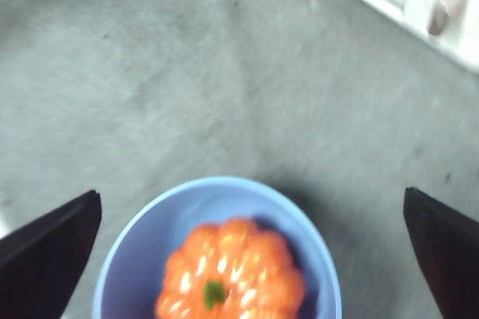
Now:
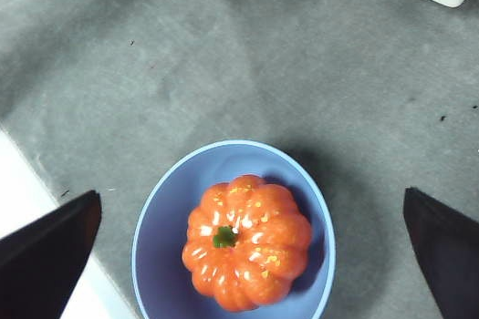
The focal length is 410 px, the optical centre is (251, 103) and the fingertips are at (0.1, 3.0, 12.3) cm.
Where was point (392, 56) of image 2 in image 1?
[401, 103]
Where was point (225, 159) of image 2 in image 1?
[212, 195]
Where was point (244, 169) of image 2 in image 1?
[233, 206]
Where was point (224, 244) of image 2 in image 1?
[214, 302]
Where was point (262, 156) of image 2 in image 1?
[255, 196]
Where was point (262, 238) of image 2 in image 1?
[258, 297]
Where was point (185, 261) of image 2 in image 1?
[162, 316]
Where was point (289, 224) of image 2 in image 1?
[289, 283]
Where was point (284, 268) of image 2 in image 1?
out of view
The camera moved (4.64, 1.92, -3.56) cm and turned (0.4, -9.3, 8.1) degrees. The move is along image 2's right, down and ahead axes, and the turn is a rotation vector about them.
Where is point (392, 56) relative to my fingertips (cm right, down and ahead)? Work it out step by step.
Match in image 1: (401, 103)
Lens distortion: small
With the camera's turn undone = (401, 103) rotated by (-0.4, 9.3, -8.1) degrees = (480, 78)
Shift in x = 480 - 392 = 88 px
Pixels from centre = 480 - 251 = 229 px
Depth = (focal length * move right - pixels from centre * move ahead) / shift = (410 * 4.64 - 229 * (-3.56)) / 88 = (1902.4 - (-815.24)) / 88 = 2717.64 / 88 = 30.9 cm
Right of the camera = (x - centre x) * depth / focal length = (392 - 251) * 30.9 / 410 = 10.6 cm
Down from the camera = (y - centre y) * depth / focal length = (56 - 103) * 30.9 / 410 = -3.5 cm
From the fingertips = (right, down, depth) - fingertips = (10.6, -3.5, 30.9) - (0.1, 3.0, 12.3) = (10.5, -6.5, 18.6) cm
Between the fingers? no
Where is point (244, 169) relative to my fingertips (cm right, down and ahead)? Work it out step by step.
Match in image 1: (233, 206)
Lens distortion: small
With the camera's turn undone = (233, 206) rotated by (-0.4, 9.3, -8.1) degrees = (315, 207)
Shift in x = 315 - 244 = 71 px
Pixels from centre = 315 - 251 = 64 px
Depth = (focal length * move right - pixels from centre * move ahead) / shift = (410 * 4.64 - 64 * (-3.56)) / 71 = (1902.4 - (-227.84)) / 71 = 2130.24 / 71 = 30.0 cm
Right of the camera = (x - centre x) * depth / focal length = (244 - 251) * 30.0 / 410 = -0.5 cm
Down from the camera = (y - centre y) * depth / focal length = (169 - 103) * 30.0 / 410 = 4.8 cm
From the fingertips = (right, down, depth) - fingertips = (-0.5, 4.8, 30.0) - (0.1, 3.0, 12.3) = (-0.6, 1.8, 17.7) cm
Between the fingers? no
